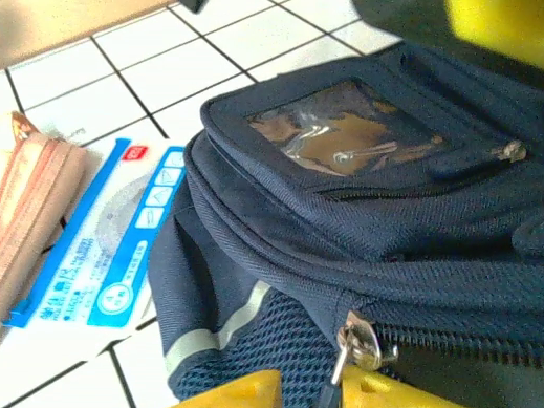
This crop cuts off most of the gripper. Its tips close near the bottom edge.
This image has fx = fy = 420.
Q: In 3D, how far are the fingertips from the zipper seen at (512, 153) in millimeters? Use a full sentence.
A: Measured at the fingertips, my distance to the zipper seen at (512, 153) is 163 mm.
